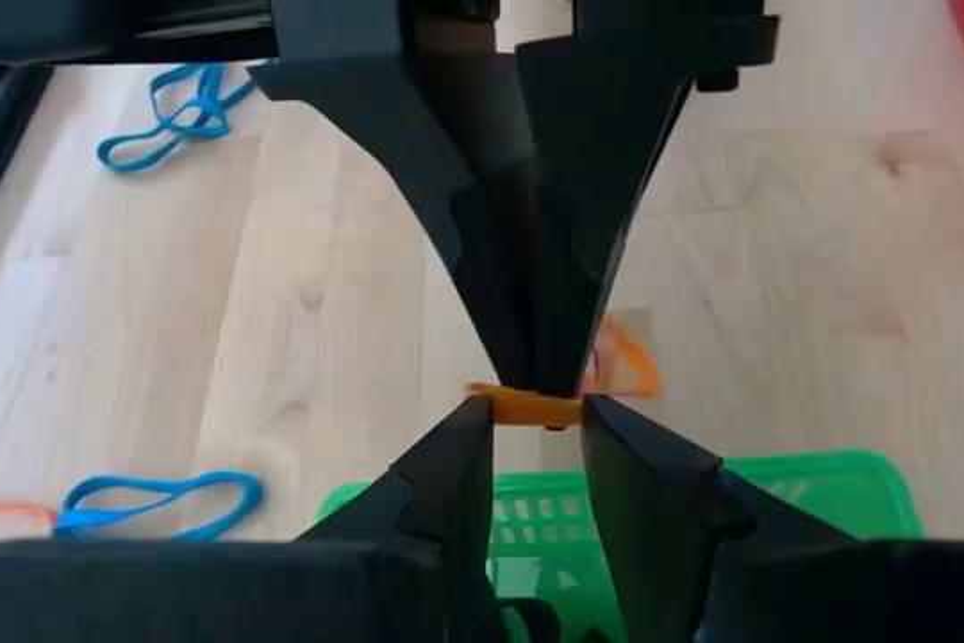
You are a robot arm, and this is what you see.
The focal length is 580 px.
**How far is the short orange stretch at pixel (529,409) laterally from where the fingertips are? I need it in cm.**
left: 0.3 cm

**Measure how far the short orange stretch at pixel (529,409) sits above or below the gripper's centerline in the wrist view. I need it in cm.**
up: 0.3 cm

